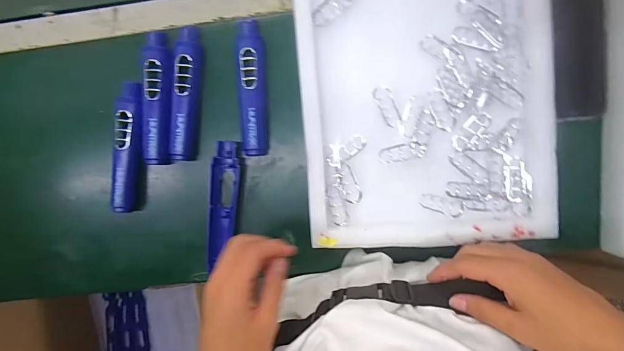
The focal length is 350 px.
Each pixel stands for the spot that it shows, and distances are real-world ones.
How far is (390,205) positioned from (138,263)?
35.5cm

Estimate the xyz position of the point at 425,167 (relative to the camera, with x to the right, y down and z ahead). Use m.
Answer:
(0.139, -0.010, 0.430)

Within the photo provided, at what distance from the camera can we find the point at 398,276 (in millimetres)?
369

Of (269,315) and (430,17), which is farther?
(430,17)

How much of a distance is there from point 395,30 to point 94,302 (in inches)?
39.75

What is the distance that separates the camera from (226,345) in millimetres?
295

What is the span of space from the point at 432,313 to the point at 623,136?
12.27 inches

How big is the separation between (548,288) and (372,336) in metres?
0.147

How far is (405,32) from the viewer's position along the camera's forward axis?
42.3 cm

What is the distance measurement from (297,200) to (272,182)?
4.3 centimetres

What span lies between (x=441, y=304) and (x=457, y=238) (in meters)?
0.108

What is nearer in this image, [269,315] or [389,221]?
[269,315]

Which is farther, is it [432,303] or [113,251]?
[113,251]

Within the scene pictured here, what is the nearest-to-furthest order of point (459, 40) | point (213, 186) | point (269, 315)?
point (269, 315)
point (459, 40)
point (213, 186)

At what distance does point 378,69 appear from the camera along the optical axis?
42.7 centimetres

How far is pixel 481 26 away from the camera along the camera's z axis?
41.4cm

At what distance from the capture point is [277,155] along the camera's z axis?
0.471m

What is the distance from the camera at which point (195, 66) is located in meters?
0.453

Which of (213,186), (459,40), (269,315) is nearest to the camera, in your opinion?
(269,315)

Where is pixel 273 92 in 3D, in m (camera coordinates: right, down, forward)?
(-0.051, -0.110, 0.461)

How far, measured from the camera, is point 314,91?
42.3 cm

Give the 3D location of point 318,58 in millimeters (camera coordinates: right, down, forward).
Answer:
(8, -142, 424)

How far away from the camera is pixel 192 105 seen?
456 millimetres
